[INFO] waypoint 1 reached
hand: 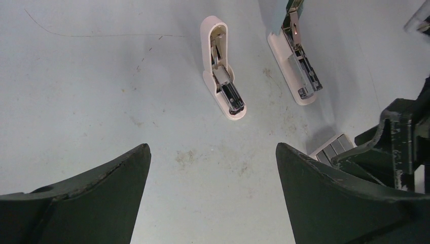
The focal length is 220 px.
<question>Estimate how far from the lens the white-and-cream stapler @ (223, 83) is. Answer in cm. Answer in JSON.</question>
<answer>{"value_cm": 24.2}</answer>
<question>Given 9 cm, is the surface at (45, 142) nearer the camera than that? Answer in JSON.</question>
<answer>{"value": false}</answer>
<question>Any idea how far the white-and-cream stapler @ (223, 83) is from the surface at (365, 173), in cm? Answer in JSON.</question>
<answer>{"value_cm": 16.5}</answer>
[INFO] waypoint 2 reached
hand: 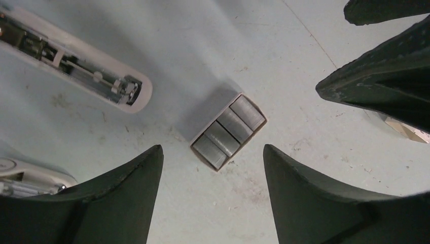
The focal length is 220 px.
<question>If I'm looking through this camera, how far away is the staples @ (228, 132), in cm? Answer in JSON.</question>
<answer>{"value_cm": 15.9}</answer>
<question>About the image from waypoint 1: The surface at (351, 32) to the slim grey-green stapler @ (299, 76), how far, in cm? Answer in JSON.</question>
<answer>{"value_cm": 14.5}</answer>
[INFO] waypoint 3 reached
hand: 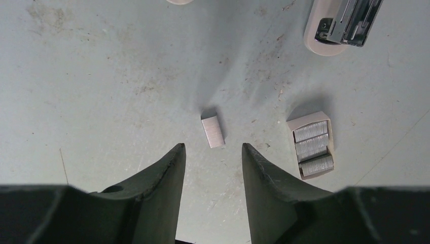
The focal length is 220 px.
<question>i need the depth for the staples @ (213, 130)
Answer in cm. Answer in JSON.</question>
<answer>{"value_cm": 16.7}</answer>
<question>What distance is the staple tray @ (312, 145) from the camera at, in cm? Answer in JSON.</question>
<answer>{"value_cm": 17.2}</answer>
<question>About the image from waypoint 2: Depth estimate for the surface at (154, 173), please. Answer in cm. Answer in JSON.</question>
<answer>{"value_cm": 12.6}</answer>
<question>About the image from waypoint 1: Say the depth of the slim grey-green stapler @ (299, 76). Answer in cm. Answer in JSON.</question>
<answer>{"value_cm": 26.4}</answer>
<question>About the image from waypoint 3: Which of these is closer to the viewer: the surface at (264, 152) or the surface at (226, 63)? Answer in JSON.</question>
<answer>{"value": "surface at (226, 63)"}</answer>
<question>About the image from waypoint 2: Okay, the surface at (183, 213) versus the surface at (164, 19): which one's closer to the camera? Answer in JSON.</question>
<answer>{"value": "surface at (164, 19)"}</answer>
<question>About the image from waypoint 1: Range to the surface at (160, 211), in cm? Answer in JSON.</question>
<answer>{"value_cm": 21.8}</answer>
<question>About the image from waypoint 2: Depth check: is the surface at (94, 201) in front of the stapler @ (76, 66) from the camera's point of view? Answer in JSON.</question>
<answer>{"value": true}</answer>
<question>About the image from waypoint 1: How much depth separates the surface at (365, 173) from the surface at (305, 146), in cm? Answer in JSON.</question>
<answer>{"value_cm": 6.8}</answer>
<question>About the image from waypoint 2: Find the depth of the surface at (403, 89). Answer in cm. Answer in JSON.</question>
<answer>{"value_cm": 7.6}</answer>
